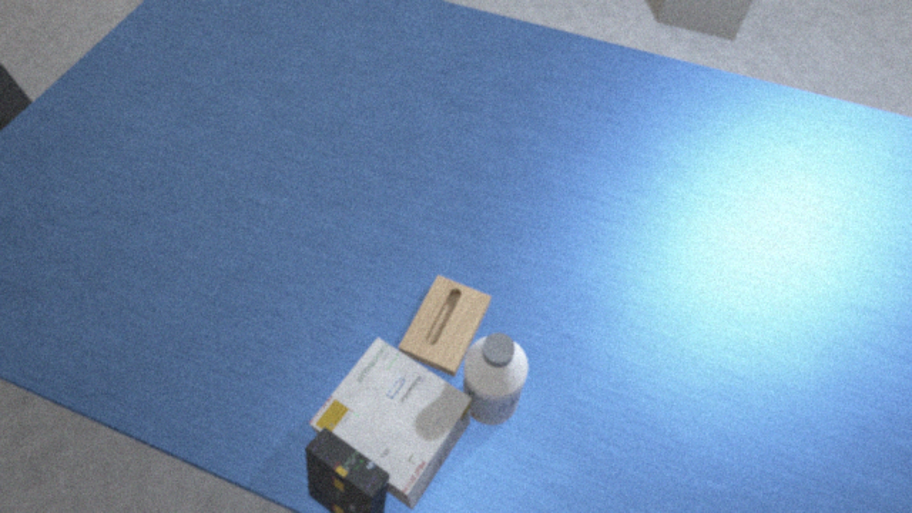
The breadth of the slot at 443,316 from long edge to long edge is 1.5 cm.
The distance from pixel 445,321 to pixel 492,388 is 16.6 cm.
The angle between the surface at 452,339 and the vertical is 90°.
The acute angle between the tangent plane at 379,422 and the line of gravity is 90°.
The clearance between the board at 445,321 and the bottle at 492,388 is 1.5 cm.
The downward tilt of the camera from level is 58°.
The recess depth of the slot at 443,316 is 1.6 cm.
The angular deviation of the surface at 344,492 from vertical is 15°.
